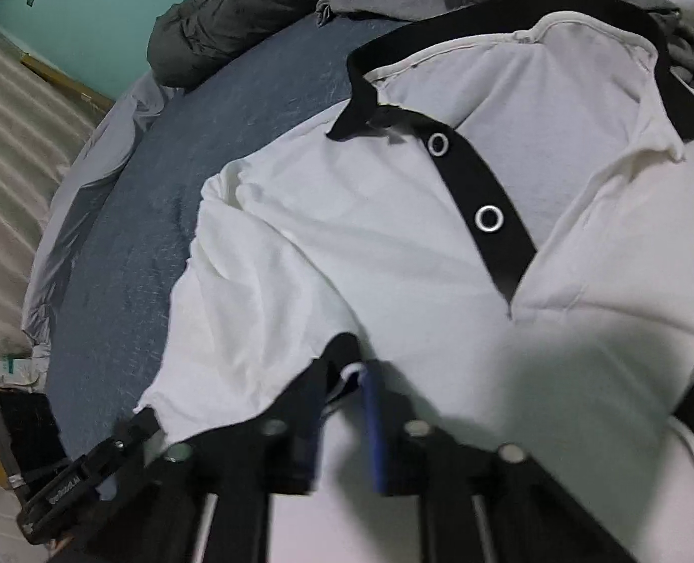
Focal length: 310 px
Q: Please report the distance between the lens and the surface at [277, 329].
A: 14.5 cm
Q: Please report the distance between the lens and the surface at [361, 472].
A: 10.8 cm
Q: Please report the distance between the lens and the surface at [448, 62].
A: 14.9 cm
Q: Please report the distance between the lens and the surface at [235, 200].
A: 20.1 cm
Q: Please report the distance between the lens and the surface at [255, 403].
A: 13.8 cm
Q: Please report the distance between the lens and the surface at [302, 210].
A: 17.2 cm
